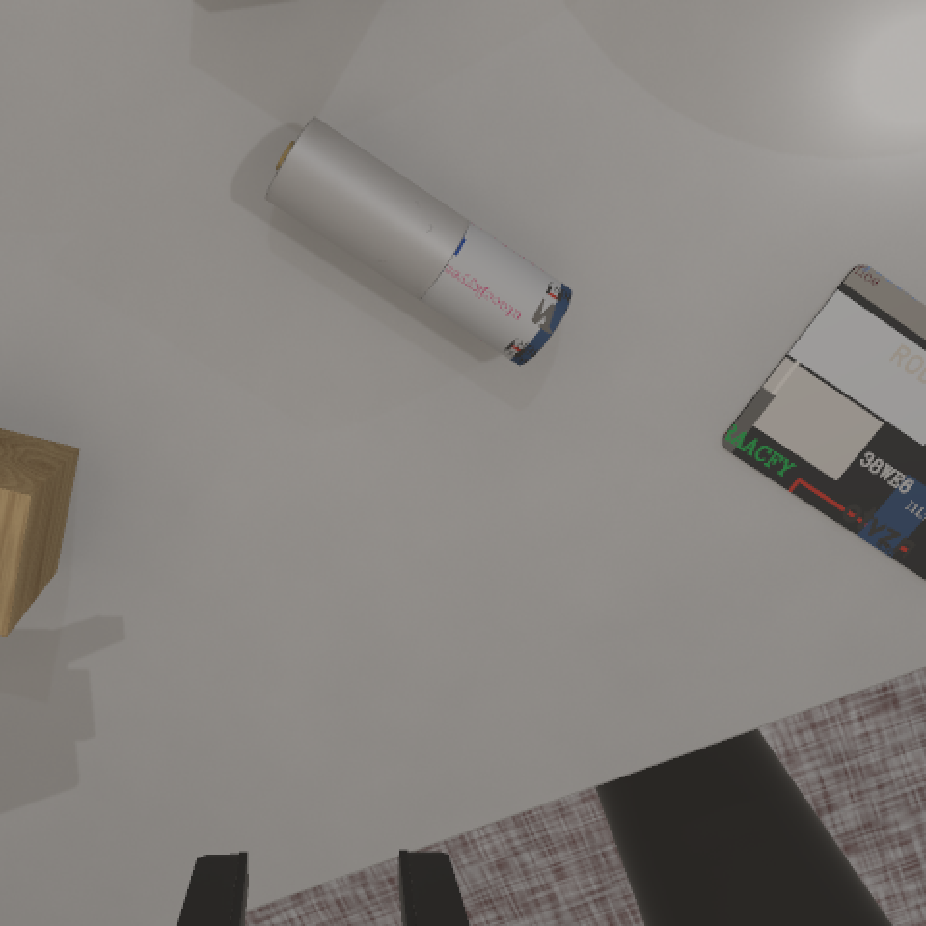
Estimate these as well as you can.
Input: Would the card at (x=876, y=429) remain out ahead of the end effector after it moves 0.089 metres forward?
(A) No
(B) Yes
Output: B
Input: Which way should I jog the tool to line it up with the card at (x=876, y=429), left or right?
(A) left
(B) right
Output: B
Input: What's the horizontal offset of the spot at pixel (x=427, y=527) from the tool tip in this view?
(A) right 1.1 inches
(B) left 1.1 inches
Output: A
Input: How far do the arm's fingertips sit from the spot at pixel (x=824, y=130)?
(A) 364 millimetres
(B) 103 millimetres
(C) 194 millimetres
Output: C
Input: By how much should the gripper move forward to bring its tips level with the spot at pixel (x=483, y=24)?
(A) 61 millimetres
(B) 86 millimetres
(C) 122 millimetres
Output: C
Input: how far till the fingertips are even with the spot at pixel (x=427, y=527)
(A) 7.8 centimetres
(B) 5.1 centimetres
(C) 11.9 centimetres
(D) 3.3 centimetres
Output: C
